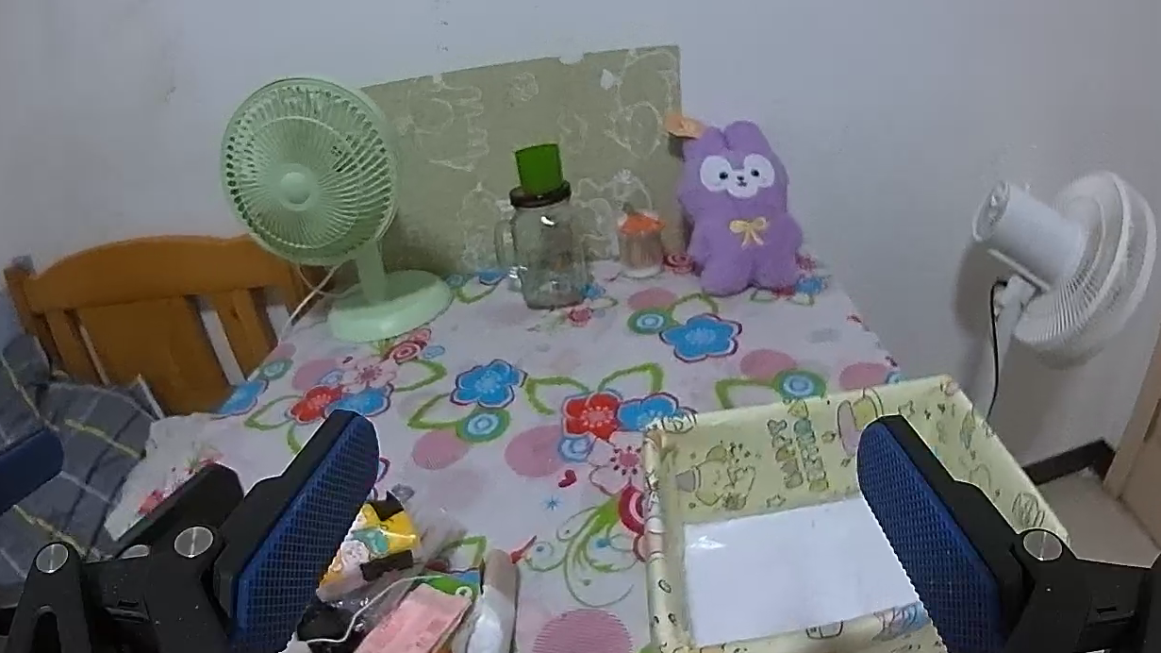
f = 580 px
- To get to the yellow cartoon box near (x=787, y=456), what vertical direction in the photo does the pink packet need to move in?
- up
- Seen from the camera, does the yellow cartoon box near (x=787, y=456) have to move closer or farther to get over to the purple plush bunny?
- farther
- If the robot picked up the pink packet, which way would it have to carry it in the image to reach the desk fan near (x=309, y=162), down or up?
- up
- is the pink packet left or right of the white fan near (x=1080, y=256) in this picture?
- left
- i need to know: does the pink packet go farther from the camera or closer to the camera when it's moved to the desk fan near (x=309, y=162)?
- farther
